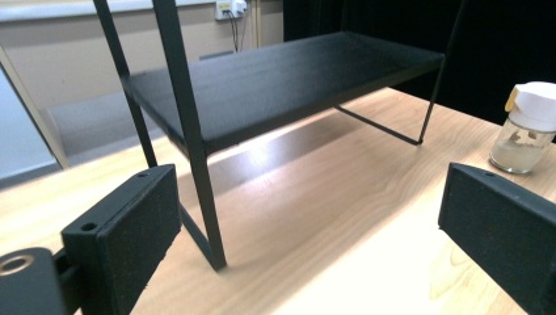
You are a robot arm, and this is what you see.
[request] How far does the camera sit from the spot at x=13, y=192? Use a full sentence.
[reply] The camera is separated from the spot at x=13, y=192 by 15.7 inches.
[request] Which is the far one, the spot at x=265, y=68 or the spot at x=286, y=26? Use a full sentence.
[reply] Of the pair the spot at x=265, y=68 and the spot at x=286, y=26, the one farther out is the spot at x=286, y=26.
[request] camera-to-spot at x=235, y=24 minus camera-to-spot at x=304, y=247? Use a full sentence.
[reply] Along the optical axis, the spot at x=235, y=24 is offset behind the spot at x=304, y=247 by 52.7 inches.
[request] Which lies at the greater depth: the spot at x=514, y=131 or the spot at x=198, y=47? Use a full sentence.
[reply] Between the spot at x=514, y=131 and the spot at x=198, y=47, the greater distance from the camera belongs to the spot at x=198, y=47.
